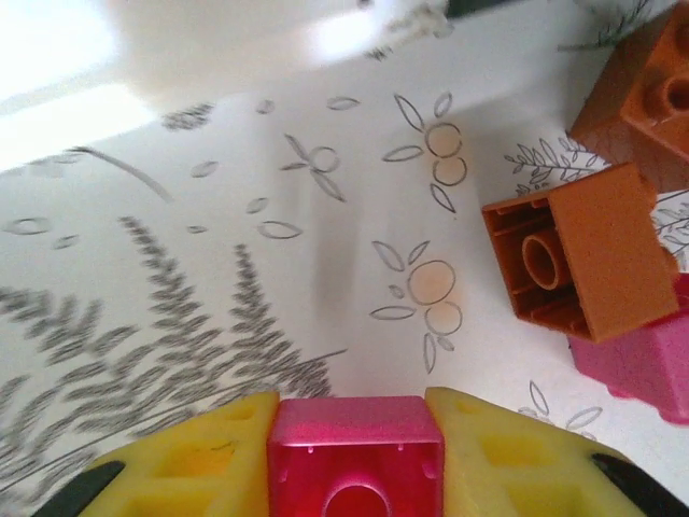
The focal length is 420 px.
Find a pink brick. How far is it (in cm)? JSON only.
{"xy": [355, 436], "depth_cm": 7.5}
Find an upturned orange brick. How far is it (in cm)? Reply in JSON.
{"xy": [581, 260], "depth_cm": 8.0}
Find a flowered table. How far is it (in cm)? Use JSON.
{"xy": [216, 270], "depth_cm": 10.4}
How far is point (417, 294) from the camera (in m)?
0.109
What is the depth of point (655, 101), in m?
0.091
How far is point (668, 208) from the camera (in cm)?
11.5
